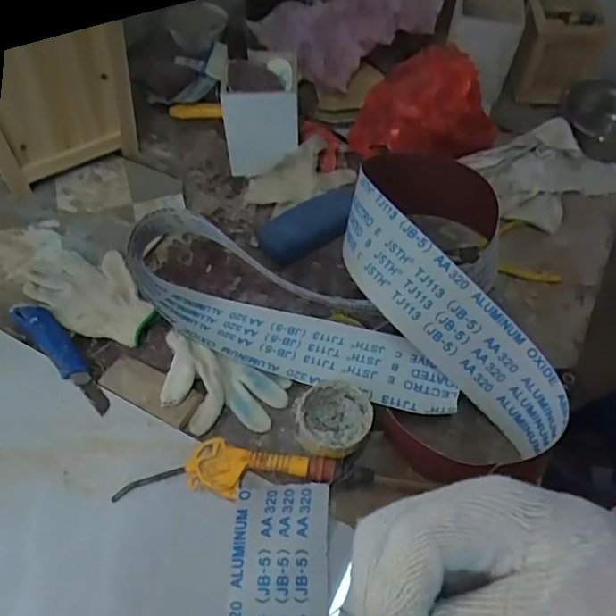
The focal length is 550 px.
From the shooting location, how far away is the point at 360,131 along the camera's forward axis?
0.919 metres

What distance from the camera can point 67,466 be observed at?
0.588 metres

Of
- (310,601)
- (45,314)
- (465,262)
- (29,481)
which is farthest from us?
(465,262)

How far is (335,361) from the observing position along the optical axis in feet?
2.140

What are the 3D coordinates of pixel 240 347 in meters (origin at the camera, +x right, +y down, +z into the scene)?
(-0.083, 0.049, 0.671)

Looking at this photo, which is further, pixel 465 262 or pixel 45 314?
pixel 465 262

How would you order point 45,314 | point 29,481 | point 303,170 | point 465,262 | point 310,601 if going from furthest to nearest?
1. point 303,170
2. point 465,262
3. point 45,314
4. point 29,481
5. point 310,601

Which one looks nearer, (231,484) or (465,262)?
(231,484)

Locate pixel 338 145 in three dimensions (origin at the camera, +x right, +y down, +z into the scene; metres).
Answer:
(0.050, -0.261, 0.882)

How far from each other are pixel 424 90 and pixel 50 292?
58.7 cm

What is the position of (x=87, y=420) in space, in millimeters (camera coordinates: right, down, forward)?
(-247, 127, 616)

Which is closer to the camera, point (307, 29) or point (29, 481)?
point (29, 481)

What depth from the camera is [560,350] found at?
68.6 centimetres

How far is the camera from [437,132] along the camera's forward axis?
79.5 cm

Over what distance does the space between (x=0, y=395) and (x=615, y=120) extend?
3.375 feet

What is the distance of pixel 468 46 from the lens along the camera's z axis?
894 millimetres

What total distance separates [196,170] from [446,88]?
400mm

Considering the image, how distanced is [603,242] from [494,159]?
0.675 feet

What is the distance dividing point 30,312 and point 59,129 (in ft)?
0.993

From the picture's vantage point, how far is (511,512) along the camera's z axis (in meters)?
0.215

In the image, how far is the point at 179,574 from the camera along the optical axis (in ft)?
1.755

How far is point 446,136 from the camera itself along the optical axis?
2.653 feet

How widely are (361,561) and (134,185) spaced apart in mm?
751
